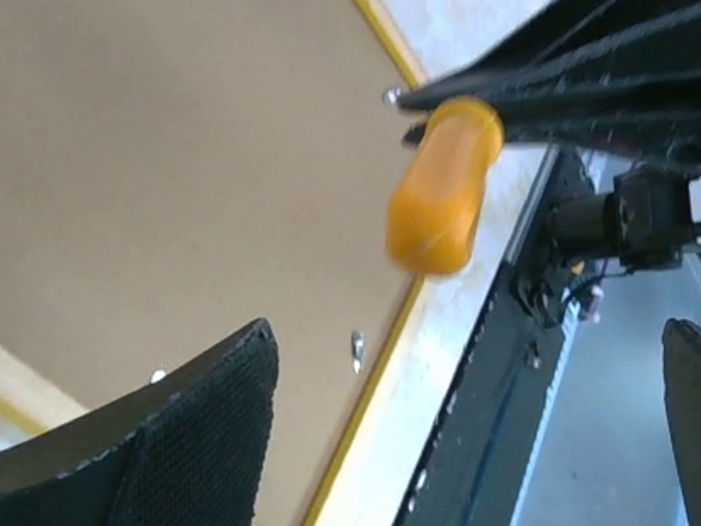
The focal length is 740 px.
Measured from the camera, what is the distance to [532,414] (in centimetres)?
61.7

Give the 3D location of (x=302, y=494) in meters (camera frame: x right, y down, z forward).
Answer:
(-0.025, 0.129, 0.423)

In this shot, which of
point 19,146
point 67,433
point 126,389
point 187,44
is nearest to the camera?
point 67,433

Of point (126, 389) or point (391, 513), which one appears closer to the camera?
point (126, 389)

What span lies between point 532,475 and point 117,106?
438 mm

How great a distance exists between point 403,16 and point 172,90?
22.7cm

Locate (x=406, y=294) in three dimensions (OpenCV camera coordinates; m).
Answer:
(0.040, 0.022, 0.515)

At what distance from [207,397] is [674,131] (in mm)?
141

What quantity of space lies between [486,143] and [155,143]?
0.247 metres

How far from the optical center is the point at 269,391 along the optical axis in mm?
147

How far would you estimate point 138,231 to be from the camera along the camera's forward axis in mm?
363

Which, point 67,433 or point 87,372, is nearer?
point 67,433

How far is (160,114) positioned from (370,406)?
21.3 cm

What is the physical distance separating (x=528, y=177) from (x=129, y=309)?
418 millimetres

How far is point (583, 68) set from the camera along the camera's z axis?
188 mm

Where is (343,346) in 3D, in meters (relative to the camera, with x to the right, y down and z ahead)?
(-0.003, 0.052, 0.462)

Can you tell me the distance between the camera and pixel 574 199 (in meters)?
0.656

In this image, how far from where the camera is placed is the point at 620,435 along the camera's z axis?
749 millimetres

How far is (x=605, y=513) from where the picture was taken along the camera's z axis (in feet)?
2.301

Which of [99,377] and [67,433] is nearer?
[67,433]

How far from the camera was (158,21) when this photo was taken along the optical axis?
38.2 centimetres

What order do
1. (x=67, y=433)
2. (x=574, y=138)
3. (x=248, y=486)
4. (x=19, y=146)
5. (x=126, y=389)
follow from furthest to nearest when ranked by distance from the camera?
(x=126, y=389) > (x=19, y=146) > (x=574, y=138) > (x=248, y=486) > (x=67, y=433)

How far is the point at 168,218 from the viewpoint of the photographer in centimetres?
37.5
